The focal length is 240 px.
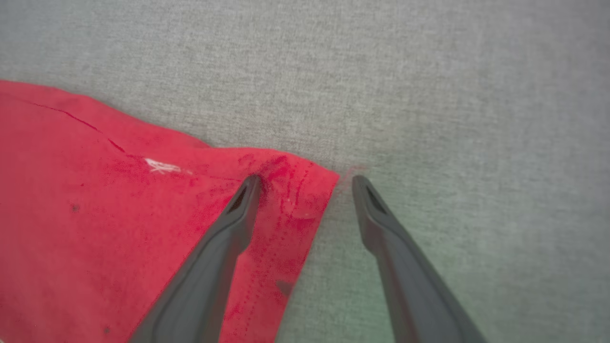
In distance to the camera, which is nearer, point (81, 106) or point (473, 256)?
point (473, 256)

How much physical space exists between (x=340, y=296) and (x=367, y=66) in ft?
0.36

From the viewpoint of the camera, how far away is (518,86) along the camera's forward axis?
0.362ft

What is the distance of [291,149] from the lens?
113 mm

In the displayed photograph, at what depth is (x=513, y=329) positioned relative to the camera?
9.4 cm

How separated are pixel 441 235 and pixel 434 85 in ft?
0.23

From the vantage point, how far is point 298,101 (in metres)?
0.12

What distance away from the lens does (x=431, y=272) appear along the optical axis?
6.3cm

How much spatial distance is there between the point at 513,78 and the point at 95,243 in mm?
223

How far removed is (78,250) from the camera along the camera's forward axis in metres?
0.11

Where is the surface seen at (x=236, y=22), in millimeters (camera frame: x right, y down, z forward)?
(-38, -82, 130)

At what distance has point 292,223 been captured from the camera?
106 millimetres

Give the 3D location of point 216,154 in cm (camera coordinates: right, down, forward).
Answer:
(-4.2, -0.6, 11.0)

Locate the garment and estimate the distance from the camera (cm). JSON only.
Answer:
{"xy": [118, 215], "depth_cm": 11.4}

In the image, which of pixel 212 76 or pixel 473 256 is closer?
pixel 473 256

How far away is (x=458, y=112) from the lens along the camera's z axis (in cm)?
11.0

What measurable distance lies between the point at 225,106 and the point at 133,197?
0.07 metres
